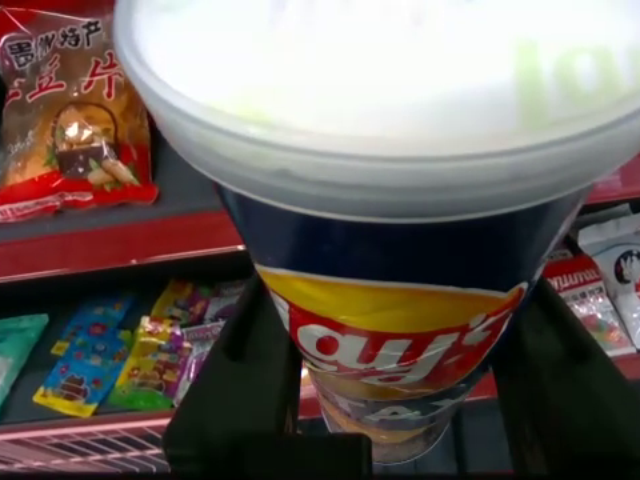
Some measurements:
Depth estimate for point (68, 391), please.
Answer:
79.7cm
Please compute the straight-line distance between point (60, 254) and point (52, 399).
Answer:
50.7cm
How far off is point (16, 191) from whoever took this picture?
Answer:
45.1cm
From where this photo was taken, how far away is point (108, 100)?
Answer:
43.6cm
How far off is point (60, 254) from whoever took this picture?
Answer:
43.2cm
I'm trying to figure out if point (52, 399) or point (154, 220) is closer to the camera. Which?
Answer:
point (154, 220)
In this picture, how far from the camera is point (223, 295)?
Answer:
86.4cm
